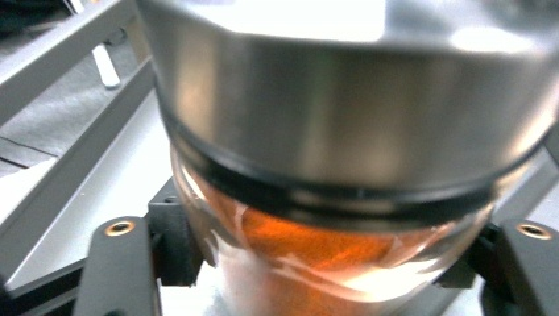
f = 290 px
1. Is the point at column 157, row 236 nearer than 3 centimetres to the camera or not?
no
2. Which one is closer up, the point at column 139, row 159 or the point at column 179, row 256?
point at column 179, row 256
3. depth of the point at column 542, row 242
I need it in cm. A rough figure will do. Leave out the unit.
6
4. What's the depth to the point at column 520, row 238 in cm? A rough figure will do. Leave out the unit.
6
